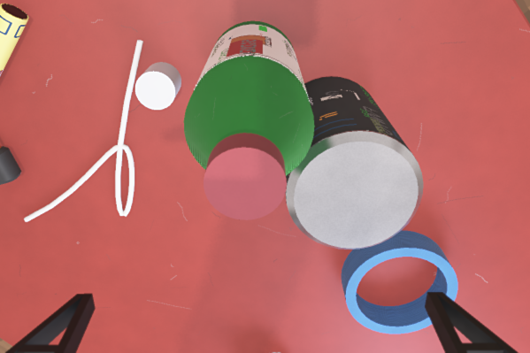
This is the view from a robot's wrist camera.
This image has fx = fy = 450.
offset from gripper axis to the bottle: 4 millimeters to the left, 12 millimeters up.
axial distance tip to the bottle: 89 millimeters.
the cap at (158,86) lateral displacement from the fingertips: 67 millimeters to the left.
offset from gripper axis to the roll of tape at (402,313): 130 millimeters to the right, 231 millimeters down.
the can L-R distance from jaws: 49 millimeters to the right.
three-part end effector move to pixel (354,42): 68 millimeters to the right, 10 millimeters up, 237 millimeters forward.
